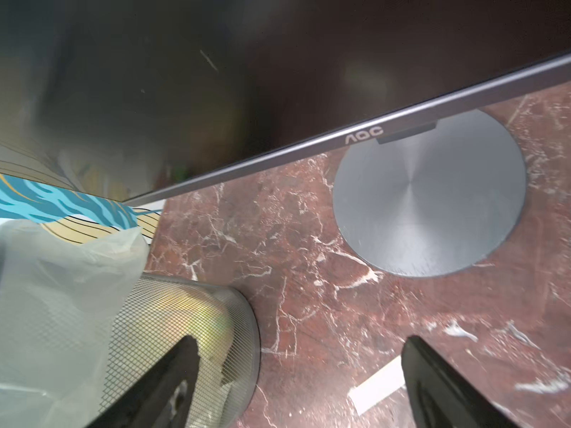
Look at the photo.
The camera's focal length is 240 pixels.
Find the distance between the surface at (310,54) and the surface at (558,159). In cm, please. ~26.9 cm
Find the distance between the surface at (568,77) and the surface at (127,213). In cm, please. ~75.8 cm
Find the distance between the surface at (461,230) and the surface at (269,362). In cm, please. ~28.3 cm
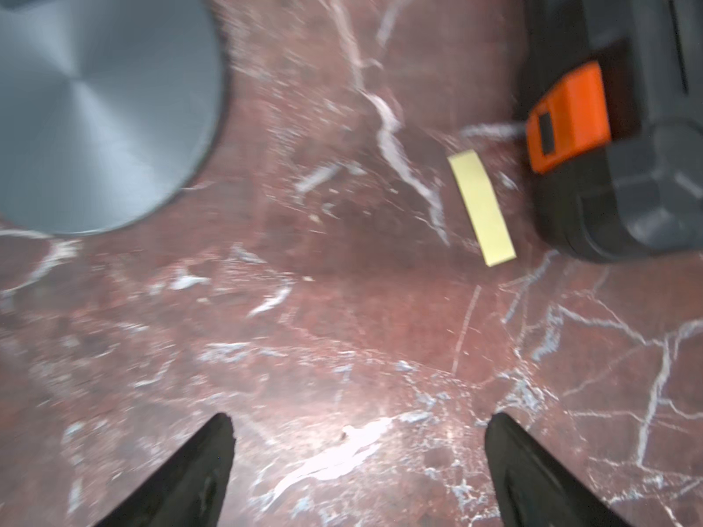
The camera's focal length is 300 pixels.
Find the distance between the surface at (329,453) and the surface at (432,40). In cm, please. ~28.1 cm
Find the distance between the surface at (433,377) and the surface at (11,454). In cm, please. ~29.7 cm
Find the distance between the surface at (585,336) and the surface at (30,193). In cm, please. ~39.0 cm
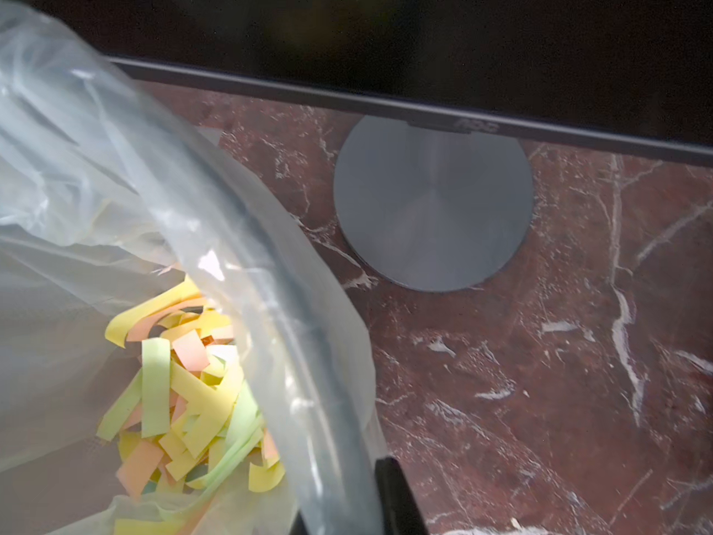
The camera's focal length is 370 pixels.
Find the distance between the surface at (706,445) and the surface at (366,237). In cm, please. ~35.0 cm
Find the distance between the surface at (636,534) and the surface at (439,473). In cm, please. ~17.1 cm
Find the distance between the surface at (633,531) and the surface at (523,496). In cm, please. ~9.4 cm
